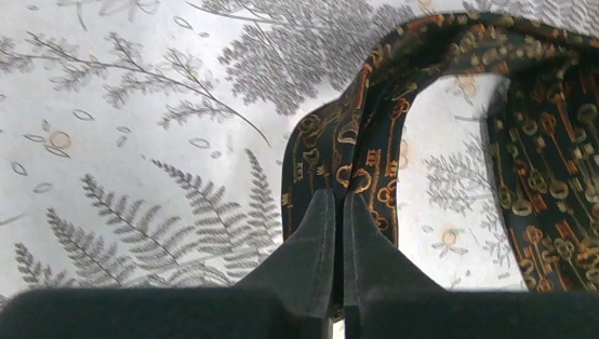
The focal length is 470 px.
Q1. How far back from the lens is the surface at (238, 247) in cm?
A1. ~22.9 cm.

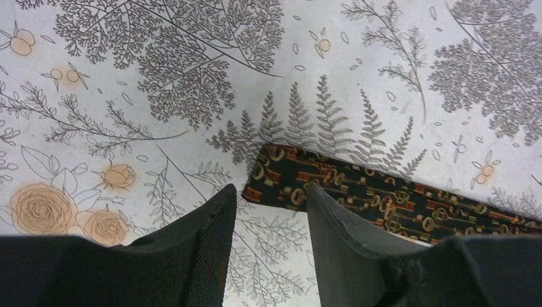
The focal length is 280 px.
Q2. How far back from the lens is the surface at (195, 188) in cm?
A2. ~19.2 cm.

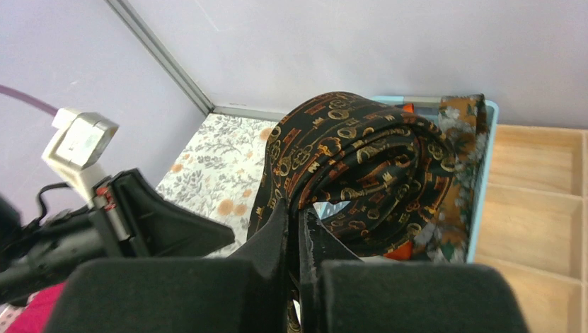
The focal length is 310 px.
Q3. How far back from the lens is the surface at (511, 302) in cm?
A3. ~3.1 cm.

